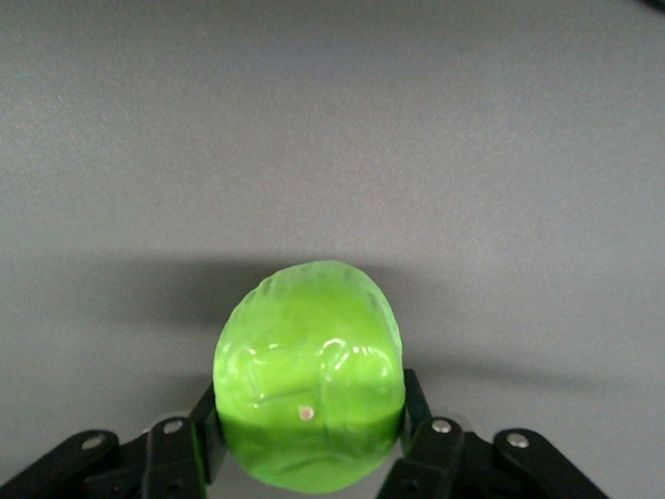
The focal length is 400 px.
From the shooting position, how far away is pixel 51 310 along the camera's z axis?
177 mm

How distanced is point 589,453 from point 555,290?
0.252ft

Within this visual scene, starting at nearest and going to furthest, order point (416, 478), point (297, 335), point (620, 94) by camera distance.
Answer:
1. point (416, 478)
2. point (297, 335)
3. point (620, 94)

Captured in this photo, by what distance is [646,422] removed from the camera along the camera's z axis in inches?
6.94

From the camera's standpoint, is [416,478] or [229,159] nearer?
[416,478]

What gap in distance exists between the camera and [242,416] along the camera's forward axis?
11.8 cm

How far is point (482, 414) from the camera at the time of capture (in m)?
0.177

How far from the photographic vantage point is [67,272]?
17.5 cm

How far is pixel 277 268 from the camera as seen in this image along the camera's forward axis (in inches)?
6.79

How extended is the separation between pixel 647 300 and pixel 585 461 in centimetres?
7.6

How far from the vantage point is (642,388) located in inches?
6.88

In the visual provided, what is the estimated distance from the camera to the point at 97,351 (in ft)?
0.584

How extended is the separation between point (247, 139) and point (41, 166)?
0.090m

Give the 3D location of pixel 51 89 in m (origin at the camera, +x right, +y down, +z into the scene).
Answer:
(-0.119, -0.068, 0.167)

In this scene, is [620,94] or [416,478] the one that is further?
[620,94]

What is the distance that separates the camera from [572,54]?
0.162 meters

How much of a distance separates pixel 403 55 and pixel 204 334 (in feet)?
0.475

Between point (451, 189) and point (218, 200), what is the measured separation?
0.322 ft

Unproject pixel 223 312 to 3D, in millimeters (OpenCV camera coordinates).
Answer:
(-48, 27, 175)

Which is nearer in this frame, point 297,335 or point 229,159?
point 297,335

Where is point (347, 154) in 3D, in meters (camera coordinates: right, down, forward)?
(0.005, -0.040, 0.167)

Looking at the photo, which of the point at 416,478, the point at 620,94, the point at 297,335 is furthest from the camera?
the point at 620,94

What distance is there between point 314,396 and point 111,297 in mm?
112
